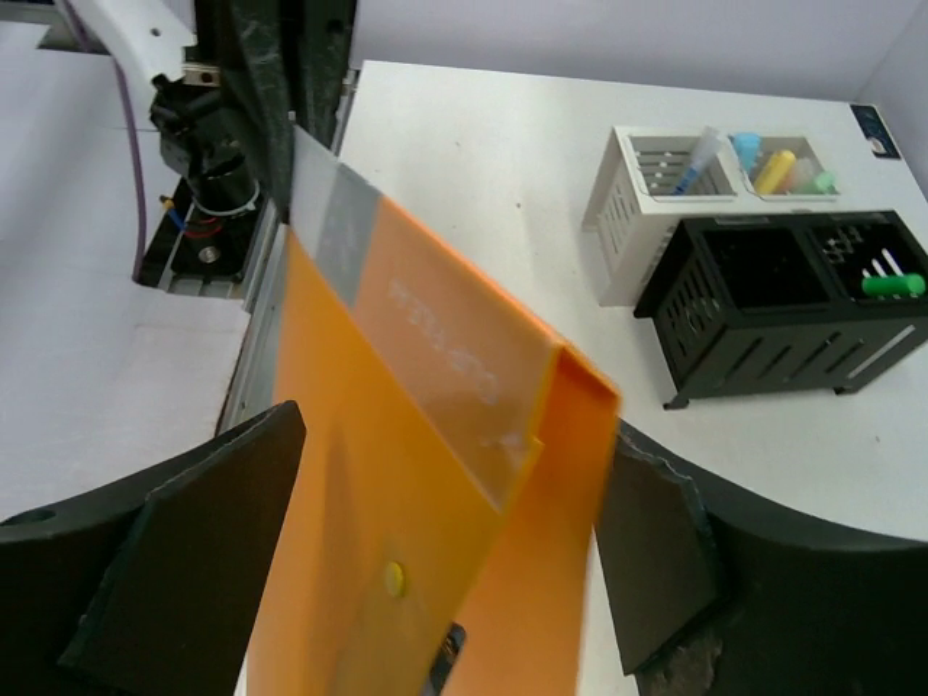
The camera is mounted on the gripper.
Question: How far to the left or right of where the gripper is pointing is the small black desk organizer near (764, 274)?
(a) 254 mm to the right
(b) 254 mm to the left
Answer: (a) 254 mm to the right

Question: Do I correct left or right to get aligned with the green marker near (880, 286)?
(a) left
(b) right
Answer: (b) right

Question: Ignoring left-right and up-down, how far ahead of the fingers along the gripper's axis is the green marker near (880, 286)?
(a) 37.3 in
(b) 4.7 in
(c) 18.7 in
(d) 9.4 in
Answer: (d) 9.4 in

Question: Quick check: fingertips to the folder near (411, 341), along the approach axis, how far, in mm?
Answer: 11 mm

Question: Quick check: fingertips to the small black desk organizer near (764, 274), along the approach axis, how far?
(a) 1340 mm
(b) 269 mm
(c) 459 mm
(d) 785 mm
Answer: (b) 269 mm

